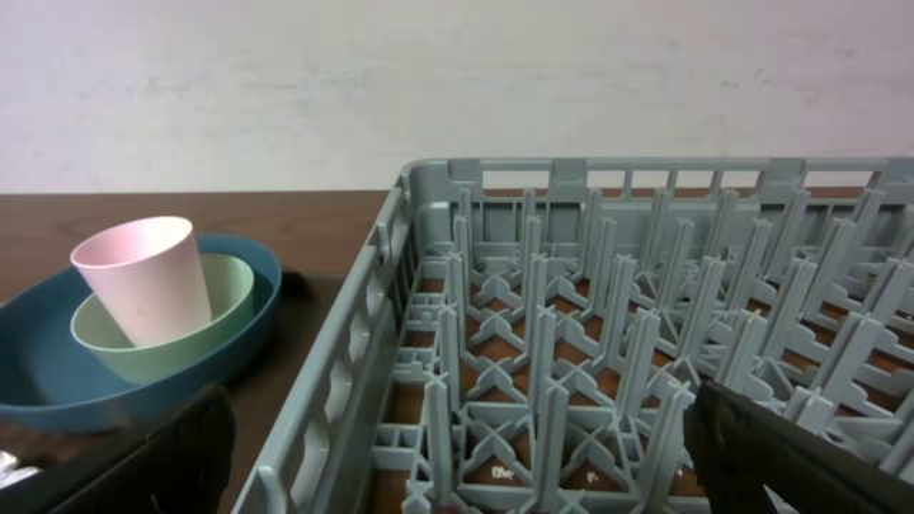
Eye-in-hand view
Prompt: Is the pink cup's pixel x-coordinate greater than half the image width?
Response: no

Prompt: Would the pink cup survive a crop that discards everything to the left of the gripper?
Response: no

